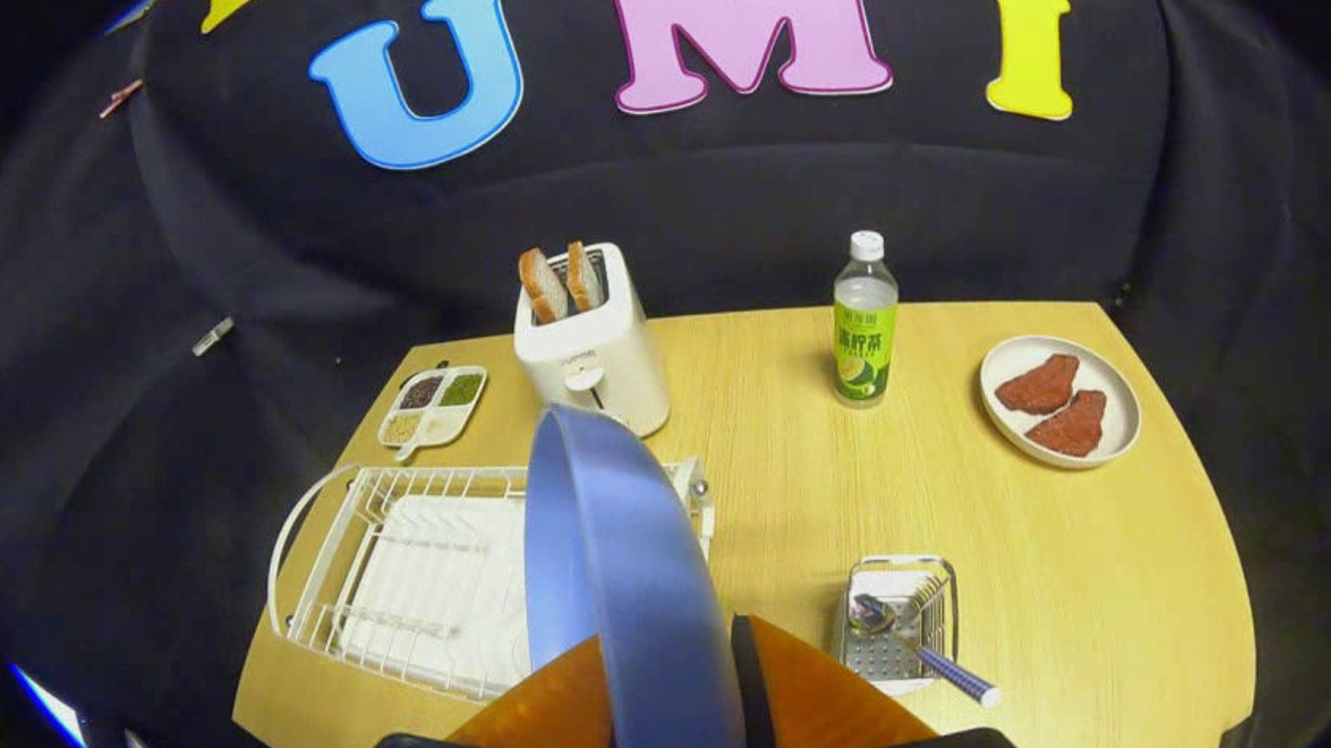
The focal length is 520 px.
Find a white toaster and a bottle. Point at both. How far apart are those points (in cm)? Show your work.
White toaster: at (584, 353), depth ≈ 44.1 cm
Bottle: at (865, 285), depth ≈ 42.7 cm
Offset across the image ≈ 25.7 cm
Depth offset = 44.1 - 42.7 = 1.4 cm
Total distance = sqrt(offset across the image^2 + depth offset^2) = sqrt(25.7^2 + 1.4^2) = 25.7 cm
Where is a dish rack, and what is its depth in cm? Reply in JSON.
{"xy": [414, 614], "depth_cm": 41.5}
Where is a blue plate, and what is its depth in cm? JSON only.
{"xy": [618, 582], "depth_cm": 9.6}
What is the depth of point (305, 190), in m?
0.547
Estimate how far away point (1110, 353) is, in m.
0.519
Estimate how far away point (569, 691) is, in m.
0.097
